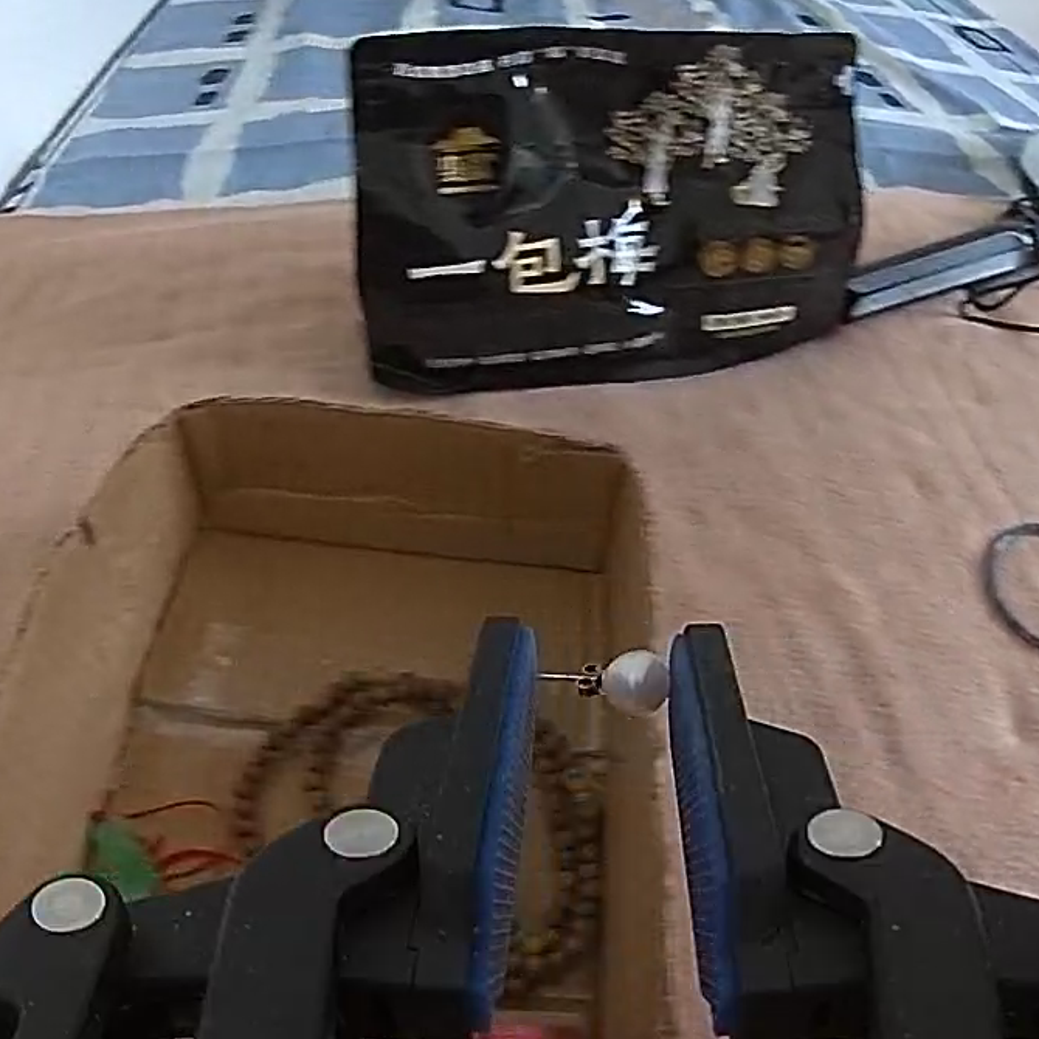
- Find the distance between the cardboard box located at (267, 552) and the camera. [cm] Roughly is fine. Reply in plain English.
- Relative to the camera, the cardboard box located at (267, 552) sits at a depth of 33 centimetres.
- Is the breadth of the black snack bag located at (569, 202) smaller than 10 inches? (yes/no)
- Yes
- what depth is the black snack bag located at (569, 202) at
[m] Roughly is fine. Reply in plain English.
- The black snack bag located at (569, 202) lies at roughly 0.40 metres from the camera.
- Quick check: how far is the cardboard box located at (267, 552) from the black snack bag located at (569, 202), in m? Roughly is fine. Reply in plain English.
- The actual distance between the cardboard box located at (267, 552) and the black snack bag located at (569, 202) is close to 0.19 metres.
